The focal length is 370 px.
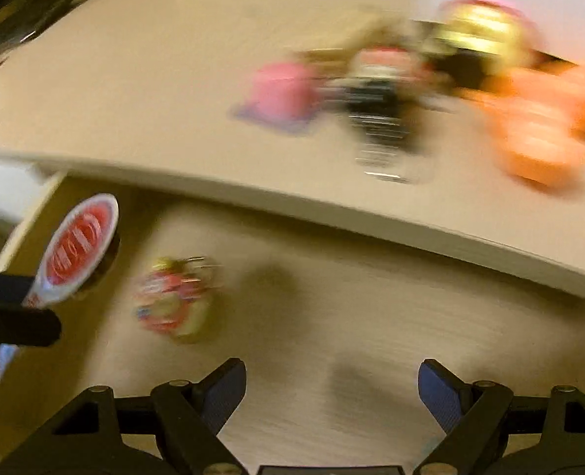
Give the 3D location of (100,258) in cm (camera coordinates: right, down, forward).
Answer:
(-9.2, 0.8, 15.7)

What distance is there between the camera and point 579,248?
11.4 cm

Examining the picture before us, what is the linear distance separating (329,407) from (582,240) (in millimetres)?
176

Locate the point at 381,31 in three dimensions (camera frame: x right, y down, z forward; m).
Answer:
(0.046, -0.117, 0.178)

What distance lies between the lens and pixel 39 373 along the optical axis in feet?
0.775

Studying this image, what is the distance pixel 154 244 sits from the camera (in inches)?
11.88

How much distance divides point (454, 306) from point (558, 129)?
150mm

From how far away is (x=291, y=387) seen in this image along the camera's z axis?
22.6 centimetres

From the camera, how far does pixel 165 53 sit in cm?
23.9

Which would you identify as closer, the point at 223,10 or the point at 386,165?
the point at 386,165

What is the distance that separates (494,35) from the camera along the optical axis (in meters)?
0.135

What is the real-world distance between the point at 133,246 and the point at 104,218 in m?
0.141

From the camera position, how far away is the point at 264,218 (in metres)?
0.295

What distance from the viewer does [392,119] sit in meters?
0.138

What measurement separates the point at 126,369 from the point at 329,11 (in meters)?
0.310

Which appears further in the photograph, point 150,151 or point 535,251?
point 150,151

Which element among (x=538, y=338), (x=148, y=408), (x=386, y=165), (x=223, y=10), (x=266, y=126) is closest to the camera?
(x=148, y=408)
